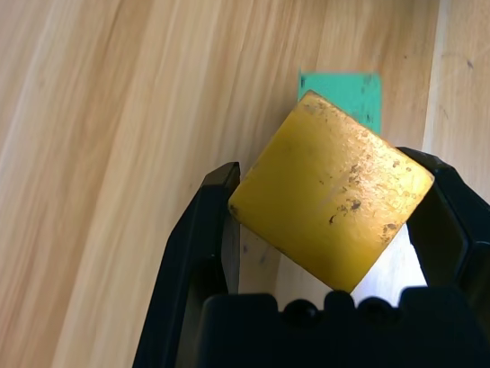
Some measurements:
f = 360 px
Give your best guess for how wide the yellow block @ (329, 192) is. (in inches) Use a full sentence.
Answer: To fit around the yellow block @ (329, 192), the fingers should spread 1.6 inches.
